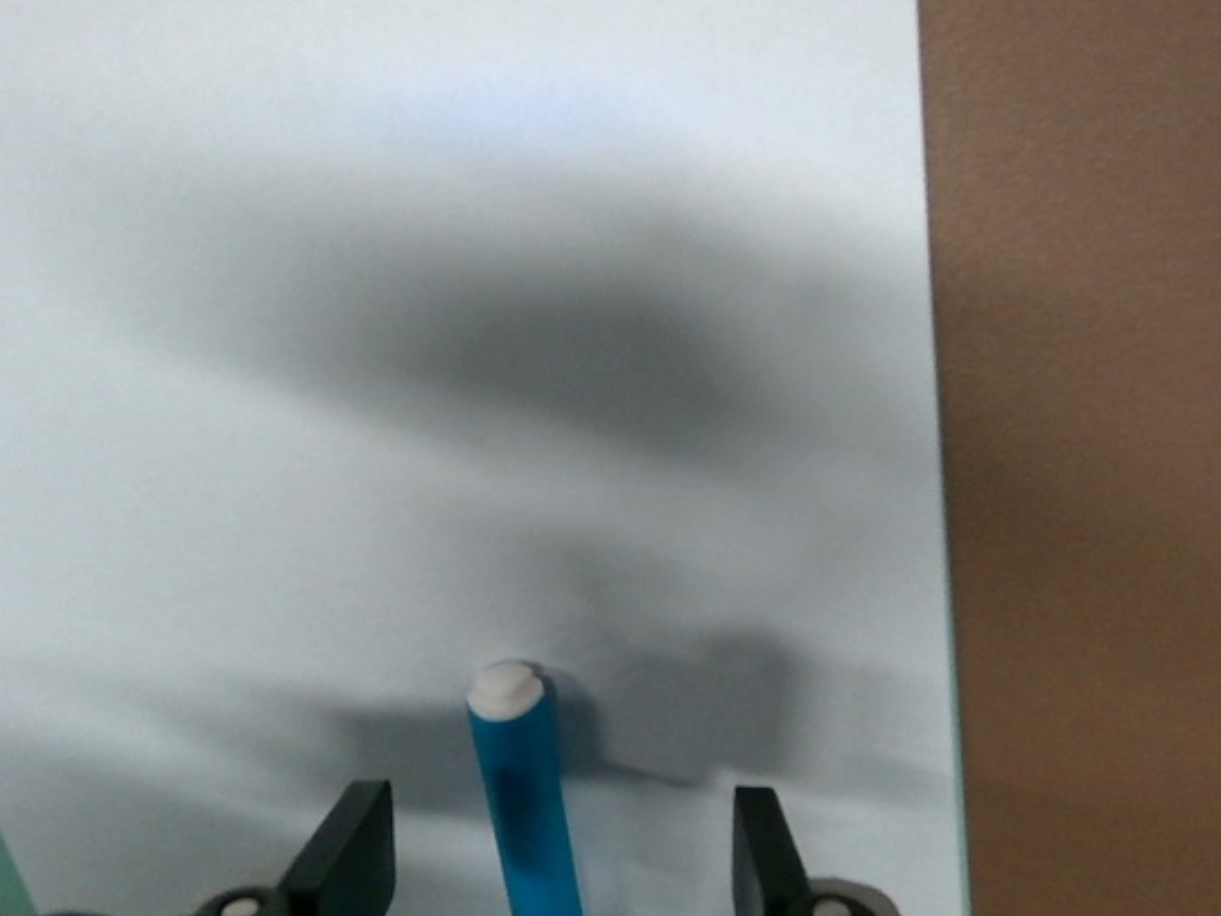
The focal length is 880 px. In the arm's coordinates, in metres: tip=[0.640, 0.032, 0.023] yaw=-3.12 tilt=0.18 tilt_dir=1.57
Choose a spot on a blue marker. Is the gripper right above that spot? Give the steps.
Blue marker: pixel (529, 858)
Spot straight below the gripper: (573, 775)
Offset right in the image ≈ -0.008 m
Offset up in the image ≈ -0.015 m
Image right, in the arm's axes = (cos(yaw), sin(yaw)) = (cos(-3.12), sin(-3.12)) = (-1.000, -0.022)
Image up, in the arm's axes = (-sin(yaw), cos(yaw)) = (0.022, -1.000)
Move = offset right · image right + offset up · image up = -0.008 · (-1.000, -0.022) + (-0.015) · (0.022, -1.000) = (0.008, 0.015) m
Goal = tip + move = (0.640, 0.032) + (0.008, 0.015) = (0.648, 0.047) m
Distance to move = √(0.008² + 0.015²) = 0.017 m
Lined up (within 0.02 m)? 0.017 < 0.02, so yes
